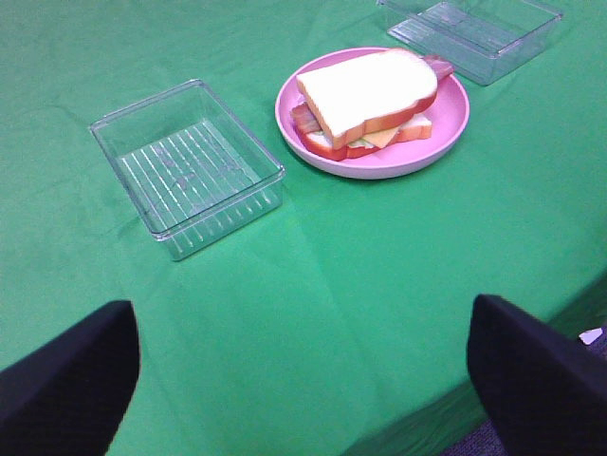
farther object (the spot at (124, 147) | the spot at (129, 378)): The spot at (124, 147)
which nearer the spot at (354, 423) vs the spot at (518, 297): The spot at (354, 423)
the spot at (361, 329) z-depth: 15 in
